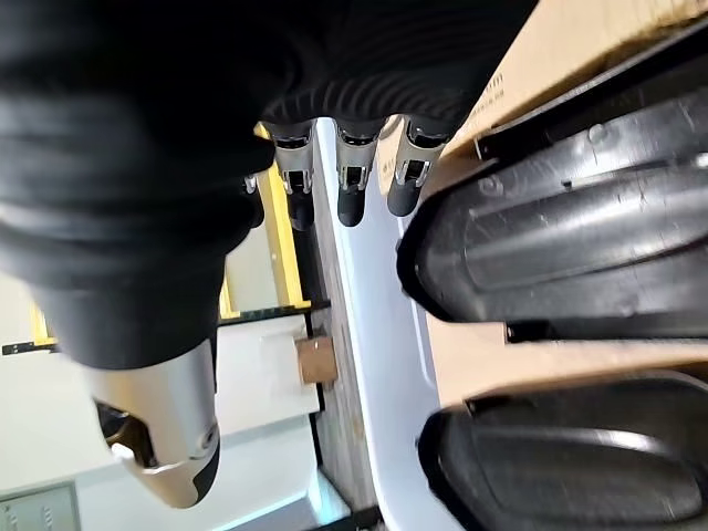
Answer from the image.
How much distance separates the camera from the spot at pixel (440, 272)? It's about 33.9 centimetres away.
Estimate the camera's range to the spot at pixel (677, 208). The camera is 19.0 centimetres from the spot at pixel (677, 208).
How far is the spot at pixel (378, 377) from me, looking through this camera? 38.1 centimetres from the camera.
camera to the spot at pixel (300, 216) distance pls Close to 17.4 centimetres.
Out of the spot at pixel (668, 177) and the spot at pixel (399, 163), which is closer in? The spot at pixel (399, 163) is closer.
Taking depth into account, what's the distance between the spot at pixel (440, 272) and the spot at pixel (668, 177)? Approximately 17.5 centimetres.
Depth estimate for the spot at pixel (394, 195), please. Close to 15.6 centimetres.
